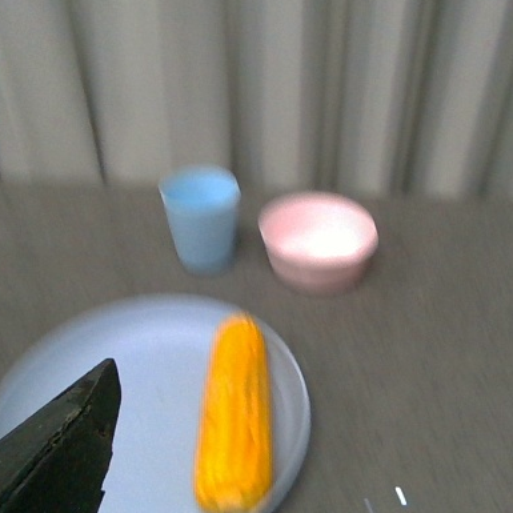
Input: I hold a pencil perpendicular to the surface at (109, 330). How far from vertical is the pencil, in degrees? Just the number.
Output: 51
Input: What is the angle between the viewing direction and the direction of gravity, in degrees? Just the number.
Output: 54
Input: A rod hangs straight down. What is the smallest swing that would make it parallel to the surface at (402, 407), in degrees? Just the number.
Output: 90
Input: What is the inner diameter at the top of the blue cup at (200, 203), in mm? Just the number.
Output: 73
